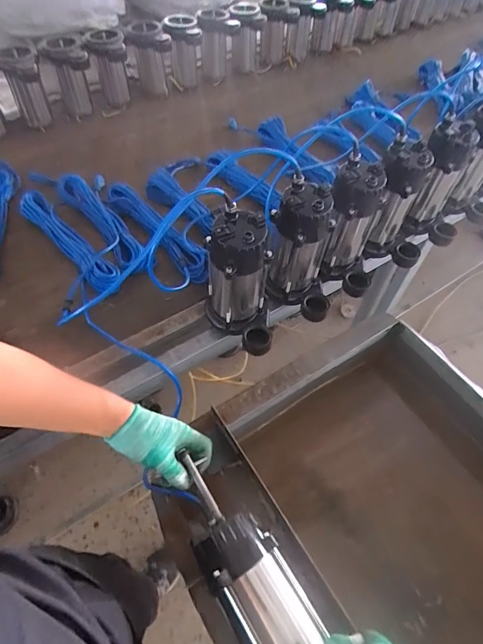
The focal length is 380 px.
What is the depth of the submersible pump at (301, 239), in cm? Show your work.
Opposite edges: (313, 183), (305, 318)
Physical span ≈ 25.5 cm
Apparent span = √((313 - 305)² + (318 - 183)²) = 135 px
Distance from the camera = focal length × physical span / apparent span = 380 × 25.5 / 135 = 71.8 cm
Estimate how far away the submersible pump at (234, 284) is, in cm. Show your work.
Opposite edges: (246, 210), (246, 352)
Physical span ≈ 25.0 cm
Apparent span = 352 - 210 = 142 px
Distance from the camera = focal length × physical span / apparent span = 380 × 25.0 / 142 = 66.9 cm
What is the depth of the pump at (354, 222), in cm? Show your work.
Opposite edges: (367, 162), (345, 292)
Physical span ≈ 25.8 cm
Apparent span = √((367 - 345)² + (292 - 162)²) = 132 px
Distance from the camera = focal length × physical span / apparent span = 380 × 25.8 / 132 = 74.3 cm
